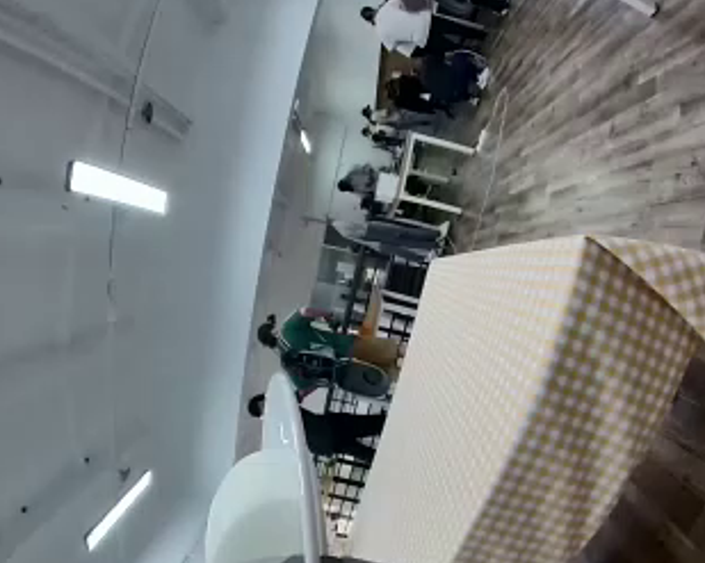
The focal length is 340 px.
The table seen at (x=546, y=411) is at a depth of 0.35 meters.
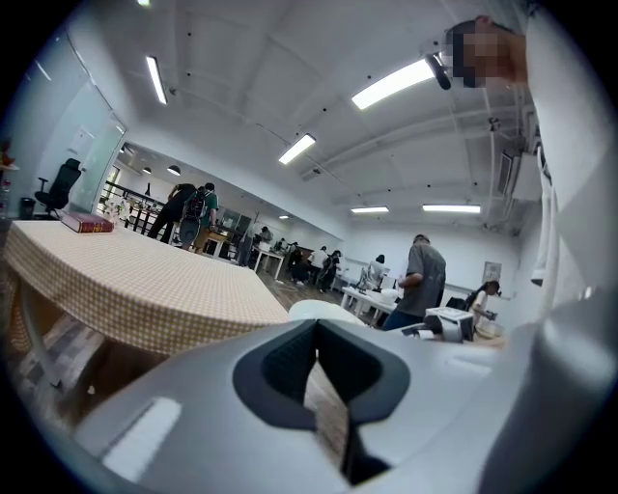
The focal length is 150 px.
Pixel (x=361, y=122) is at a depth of 2.05 meters.
